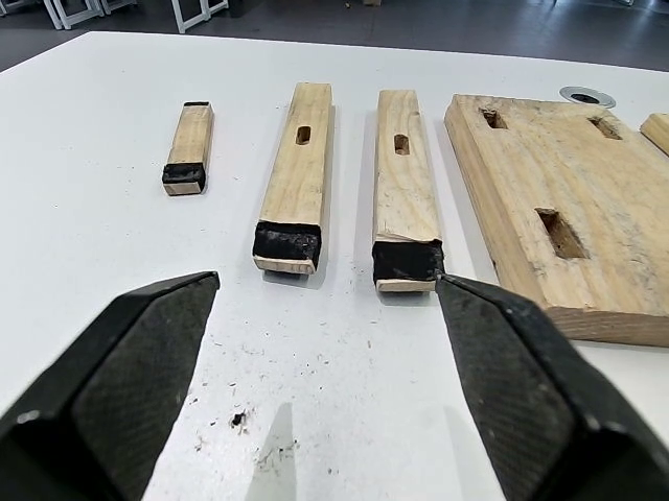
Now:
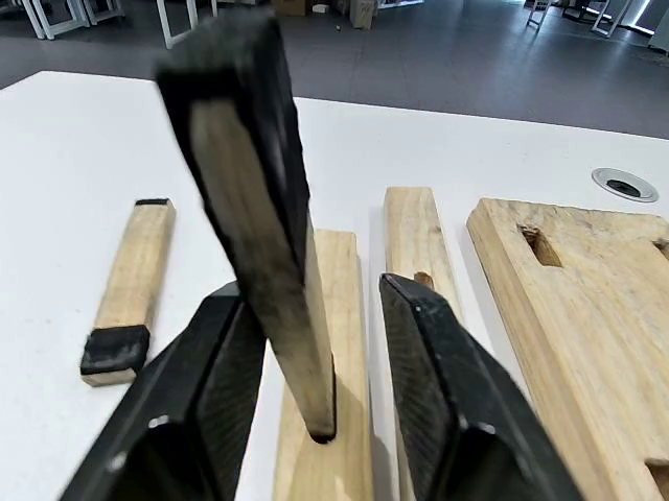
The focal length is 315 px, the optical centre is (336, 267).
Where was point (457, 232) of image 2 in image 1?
[435, 122]
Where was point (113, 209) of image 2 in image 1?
[166, 112]
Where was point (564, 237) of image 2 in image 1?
[515, 114]
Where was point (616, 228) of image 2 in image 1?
[560, 110]
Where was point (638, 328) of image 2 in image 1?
[555, 157]
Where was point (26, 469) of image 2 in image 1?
[132, 233]
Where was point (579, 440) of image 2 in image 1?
[493, 203]
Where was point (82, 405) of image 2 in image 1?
[165, 207]
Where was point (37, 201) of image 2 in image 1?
[108, 108]
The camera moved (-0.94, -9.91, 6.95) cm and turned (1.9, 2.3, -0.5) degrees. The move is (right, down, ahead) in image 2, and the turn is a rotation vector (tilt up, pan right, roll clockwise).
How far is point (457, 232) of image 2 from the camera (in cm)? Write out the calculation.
Same point in image 1: (435, 122)
Lens distortion: small
With the camera's turn undone = (435, 122) rotated by (-1.9, -2.3, 0.5) degrees = (421, 137)
Disparity in y = 137 - 232 = -95 px
Pixels from centre = 137 - 267 = -130 px
Depth = (focal length * move down - pixels from centre * move ahead) / disparity = (315 * (-9.91) - (-130) * 6.95) / (-95) = (-3121.65 - (-903.5)) / (-95) = -2218.15 / (-95) = 23.3 cm
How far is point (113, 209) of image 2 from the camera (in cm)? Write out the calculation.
Same point in image 1: (166, 112)
Lens distortion: small
With the camera's turn undone = (166, 112) rotated by (-1.9, -2.3, 0.5) degrees = (154, 120)
Disparity in y = 120 - 209 = -89 px
Pixels from centre = 120 - 267 = -147 px
Depth = (focal length * move down - pixels from centre * move ahead) / disparity = (315 * (-9.91) - (-147) * 6.95) / (-89) = (-3121.65 - (-1021.65)) / (-89) = -2100 / (-89) = 23.6 cm
